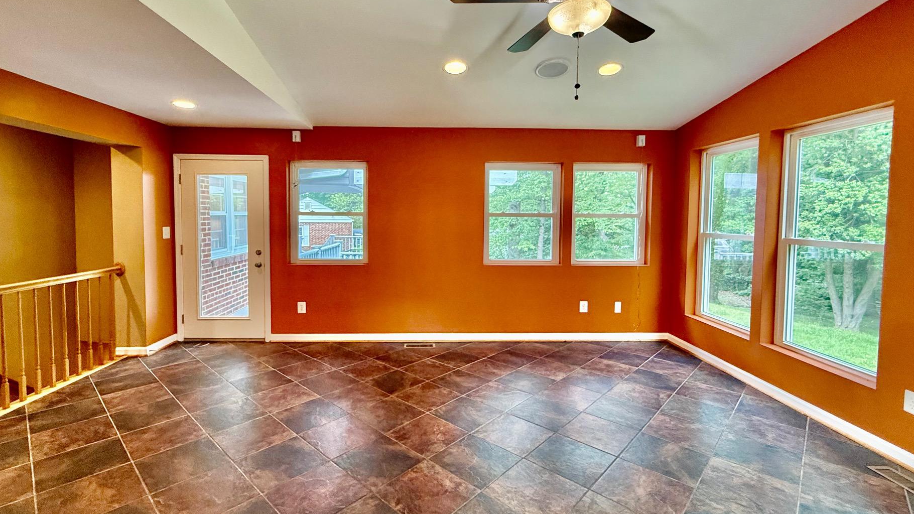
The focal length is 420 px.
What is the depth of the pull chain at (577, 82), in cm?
207.5
